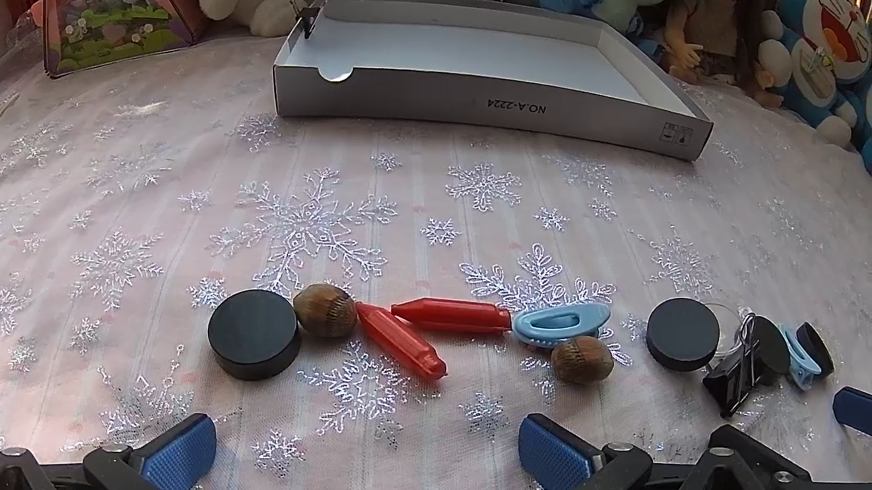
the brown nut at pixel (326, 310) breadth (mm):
23
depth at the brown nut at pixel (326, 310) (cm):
17
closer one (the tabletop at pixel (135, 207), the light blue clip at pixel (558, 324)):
light blue clip
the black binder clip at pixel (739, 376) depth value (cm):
15
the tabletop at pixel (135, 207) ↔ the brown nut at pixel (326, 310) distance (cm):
13
